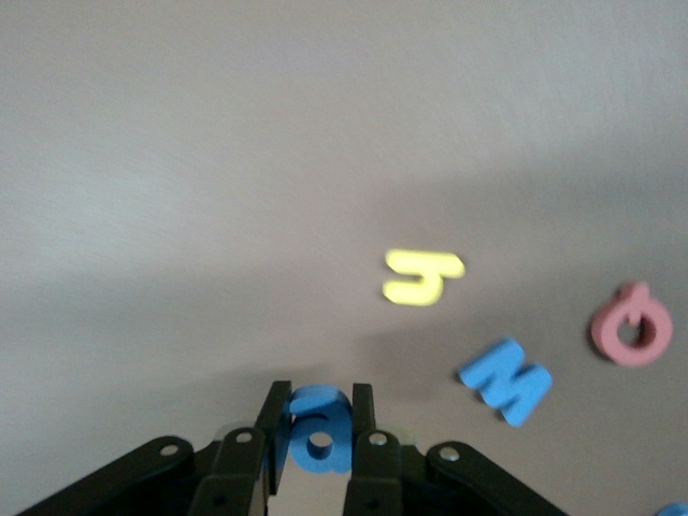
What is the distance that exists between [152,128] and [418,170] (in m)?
0.125

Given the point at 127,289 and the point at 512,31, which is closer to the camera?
the point at 512,31

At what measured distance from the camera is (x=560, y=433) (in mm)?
211

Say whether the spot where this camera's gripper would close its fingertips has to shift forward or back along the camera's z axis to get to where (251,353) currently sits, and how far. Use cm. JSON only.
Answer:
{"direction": "forward", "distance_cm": 4.4}

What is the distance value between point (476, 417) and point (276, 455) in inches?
4.76

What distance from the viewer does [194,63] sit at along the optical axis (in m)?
0.186

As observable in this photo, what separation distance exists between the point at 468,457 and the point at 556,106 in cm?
15.6

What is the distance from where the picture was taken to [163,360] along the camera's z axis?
0.210 m

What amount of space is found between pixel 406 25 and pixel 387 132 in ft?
0.152

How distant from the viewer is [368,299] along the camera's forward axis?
20.2 centimetres

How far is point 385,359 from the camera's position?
0.207m

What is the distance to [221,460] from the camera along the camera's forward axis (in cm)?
10.5

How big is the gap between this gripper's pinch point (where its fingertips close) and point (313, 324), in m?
0.052

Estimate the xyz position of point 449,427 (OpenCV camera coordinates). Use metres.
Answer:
(0.052, 0.084, 0.212)

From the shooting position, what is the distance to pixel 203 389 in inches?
8.35

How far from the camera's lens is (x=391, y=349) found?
0.676ft

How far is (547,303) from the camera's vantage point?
0.657ft

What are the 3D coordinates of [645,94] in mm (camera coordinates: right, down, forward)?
(132, -75, 183)

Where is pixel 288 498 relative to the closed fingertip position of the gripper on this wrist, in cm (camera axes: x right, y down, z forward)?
(-2.1, 6.4, 5.7)

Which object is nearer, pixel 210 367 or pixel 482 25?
pixel 482 25

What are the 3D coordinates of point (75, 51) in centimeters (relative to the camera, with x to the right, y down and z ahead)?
(-12.3, -9.6, 18.7)

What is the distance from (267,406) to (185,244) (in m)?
0.097

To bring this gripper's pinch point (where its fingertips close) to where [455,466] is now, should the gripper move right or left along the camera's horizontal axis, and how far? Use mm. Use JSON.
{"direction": "right", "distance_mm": 38}

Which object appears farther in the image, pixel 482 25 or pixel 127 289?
pixel 127 289

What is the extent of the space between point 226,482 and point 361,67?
16.8 cm
